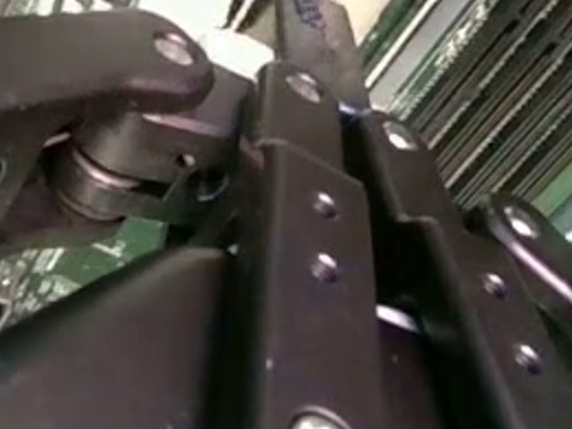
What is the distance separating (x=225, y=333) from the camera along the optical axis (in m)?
0.08

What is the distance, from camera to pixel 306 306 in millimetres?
81

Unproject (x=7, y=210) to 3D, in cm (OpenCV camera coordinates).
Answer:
(-3.4, -0.1, 10.5)

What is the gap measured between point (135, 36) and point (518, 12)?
0.323 ft

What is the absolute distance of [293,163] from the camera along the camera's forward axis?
102 mm

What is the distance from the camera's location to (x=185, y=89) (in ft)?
0.36

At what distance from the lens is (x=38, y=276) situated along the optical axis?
0.744 ft

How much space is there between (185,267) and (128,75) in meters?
0.03

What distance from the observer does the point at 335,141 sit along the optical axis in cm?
11.7

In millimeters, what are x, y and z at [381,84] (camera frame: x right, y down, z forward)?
(21, -28, 190)

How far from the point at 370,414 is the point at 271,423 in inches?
0.40

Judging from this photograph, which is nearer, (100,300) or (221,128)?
(100,300)

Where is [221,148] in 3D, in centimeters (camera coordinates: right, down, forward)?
(-0.9, -0.9, 11.5)

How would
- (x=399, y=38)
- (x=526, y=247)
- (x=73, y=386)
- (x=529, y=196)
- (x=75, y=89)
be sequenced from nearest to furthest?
(x=73, y=386)
(x=75, y=89)
(x=526, y=247)
(x=399, y=38)
(x=529, y=196)

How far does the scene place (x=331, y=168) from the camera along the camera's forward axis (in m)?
0.11

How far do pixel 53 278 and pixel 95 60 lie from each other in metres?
0.13

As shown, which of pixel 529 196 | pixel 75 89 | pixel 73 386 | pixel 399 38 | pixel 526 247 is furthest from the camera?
pixel 529 196

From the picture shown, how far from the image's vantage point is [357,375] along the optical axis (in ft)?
0.25

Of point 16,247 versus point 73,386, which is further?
point 16,247

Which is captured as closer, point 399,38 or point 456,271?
point 456,271

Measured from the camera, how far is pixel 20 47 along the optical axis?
0.319ft
